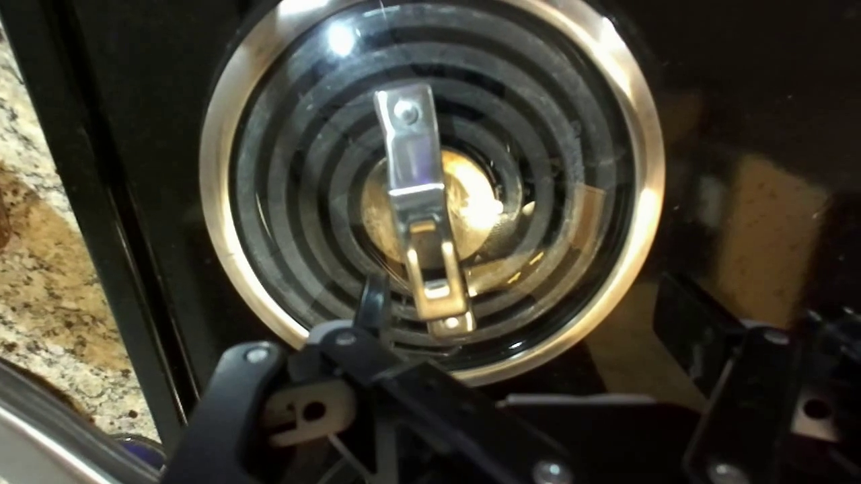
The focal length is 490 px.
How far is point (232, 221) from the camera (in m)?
0.20
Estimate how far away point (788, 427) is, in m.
0.08
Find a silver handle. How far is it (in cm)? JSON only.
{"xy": [405, 103], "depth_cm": 16.3}
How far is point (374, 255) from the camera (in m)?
0.21
